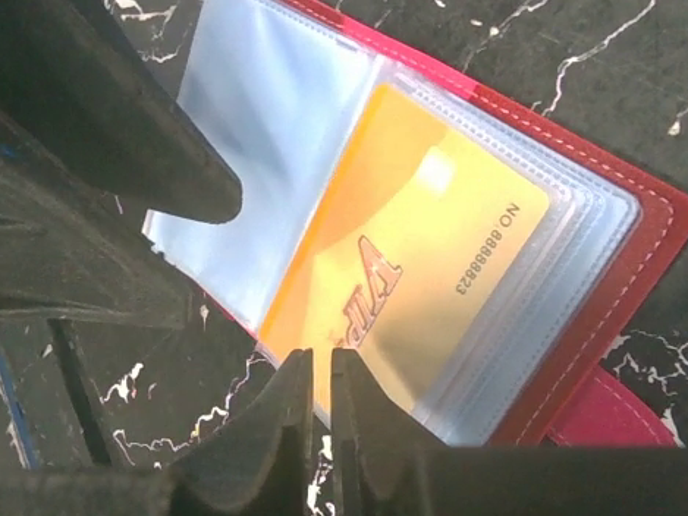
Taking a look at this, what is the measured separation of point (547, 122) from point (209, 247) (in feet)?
0.388

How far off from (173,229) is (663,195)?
0.158m

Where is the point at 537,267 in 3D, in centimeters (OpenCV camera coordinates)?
(4.3, 0.2, 14.1)

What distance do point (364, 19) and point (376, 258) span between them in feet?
0.221

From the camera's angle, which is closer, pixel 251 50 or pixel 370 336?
pixel 370 336

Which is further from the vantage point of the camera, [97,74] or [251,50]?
[251,50]

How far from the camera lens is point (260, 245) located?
19.8 centimetres

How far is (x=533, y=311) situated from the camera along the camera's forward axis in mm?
143

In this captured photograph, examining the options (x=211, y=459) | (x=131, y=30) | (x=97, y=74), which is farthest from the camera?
(x=131, y=30)

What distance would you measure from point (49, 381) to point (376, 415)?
29.0 cm

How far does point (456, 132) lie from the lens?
0.149 meters

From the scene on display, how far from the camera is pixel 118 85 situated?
151mm

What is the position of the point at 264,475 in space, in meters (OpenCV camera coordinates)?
(-0.009, 0.025, 0.072)

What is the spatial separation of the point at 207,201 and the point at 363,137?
4.4 centimetres

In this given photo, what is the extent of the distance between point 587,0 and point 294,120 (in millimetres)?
82

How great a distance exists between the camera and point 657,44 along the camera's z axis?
0.430ft

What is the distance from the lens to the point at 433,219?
0.506 ft

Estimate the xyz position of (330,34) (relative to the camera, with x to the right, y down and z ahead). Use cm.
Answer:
(-0.4, -6.1, 17.5)

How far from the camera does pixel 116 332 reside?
279 millimetres

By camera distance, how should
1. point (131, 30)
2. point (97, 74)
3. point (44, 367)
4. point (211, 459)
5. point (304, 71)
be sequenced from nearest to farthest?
point (211, 459) < point (97, 74) < point (304, 71) < point (131, 30) < point (44, 367)

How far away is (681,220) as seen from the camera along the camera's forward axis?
0.421 feet

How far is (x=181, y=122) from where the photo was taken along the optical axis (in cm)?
15.9

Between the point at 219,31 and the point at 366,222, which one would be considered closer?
the point at 366,222
